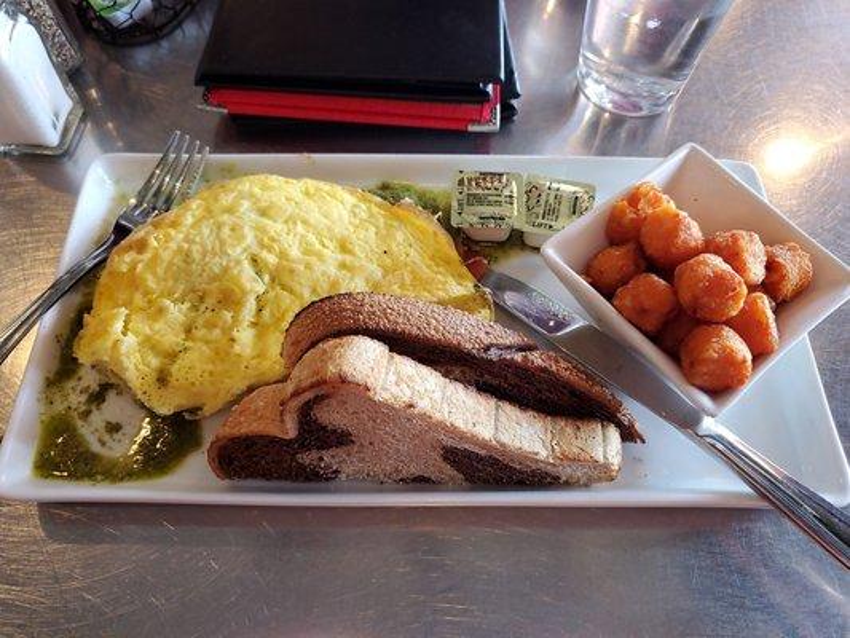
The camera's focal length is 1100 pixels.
Does the sweet potato tot near (x=708, y=287) lie beyond 1000 mm of the camera? Answer yes or no.
=> no
Estimate depth: the knife blade near (x=592, y=350). Reply in plain English.
=> I'd say 443 mm.
Checking: how far is the butter packet near (x=552, y=206) from the knife near (x=668, y=407)? Reply in plain English.
=> Somewhere around 110 mm.
